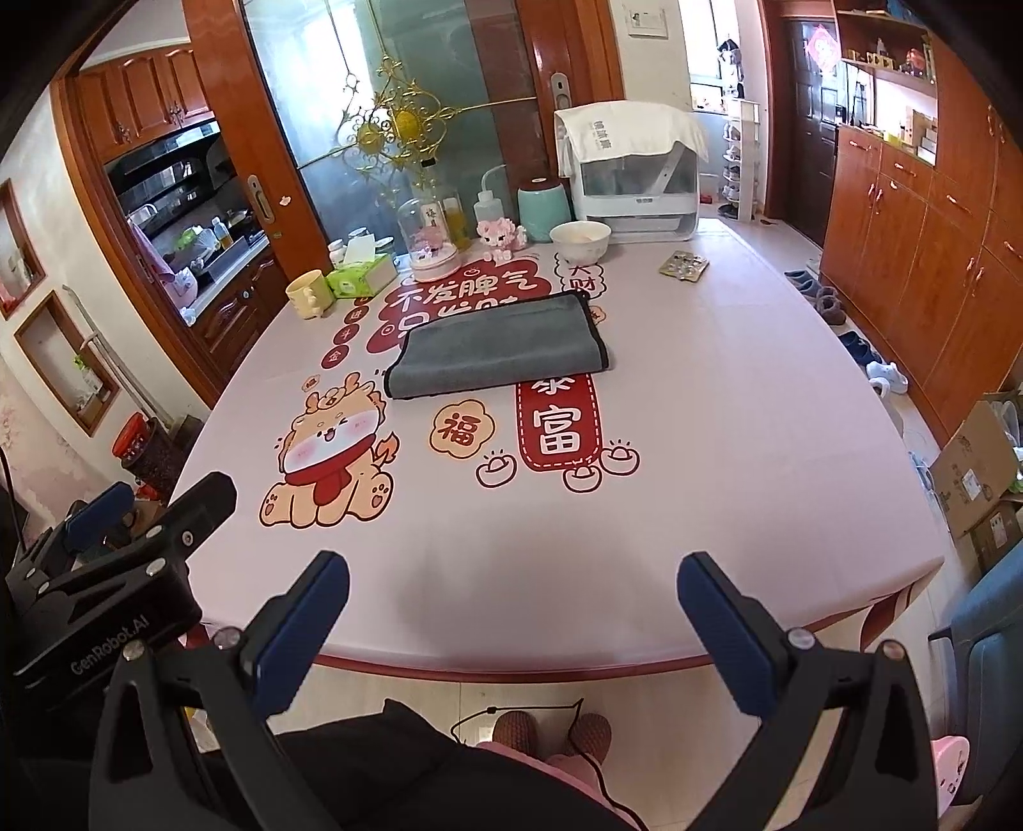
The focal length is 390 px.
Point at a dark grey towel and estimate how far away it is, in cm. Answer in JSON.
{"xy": [538, 339], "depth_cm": 52.6}
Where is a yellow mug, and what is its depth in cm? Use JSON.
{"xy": [311, 295], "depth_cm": 70.4}
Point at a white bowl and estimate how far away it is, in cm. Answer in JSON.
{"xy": [580, 243], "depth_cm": 61.4}
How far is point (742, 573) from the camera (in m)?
0.299
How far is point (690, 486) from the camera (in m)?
0.365
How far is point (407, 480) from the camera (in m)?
0.436
